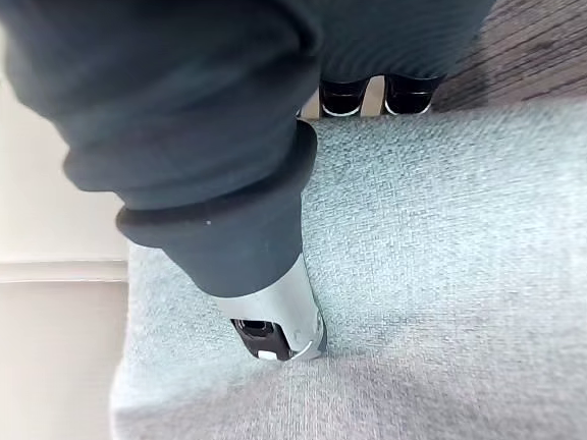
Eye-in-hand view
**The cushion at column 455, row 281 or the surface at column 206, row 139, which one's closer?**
the surface at column 206, row 139

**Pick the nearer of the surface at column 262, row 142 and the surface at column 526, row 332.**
the surface at column 262, row 142

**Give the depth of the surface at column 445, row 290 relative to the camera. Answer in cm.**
10.6 cm

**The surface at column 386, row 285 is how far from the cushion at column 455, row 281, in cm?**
2.2 cm

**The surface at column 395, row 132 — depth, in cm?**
10.0 cm

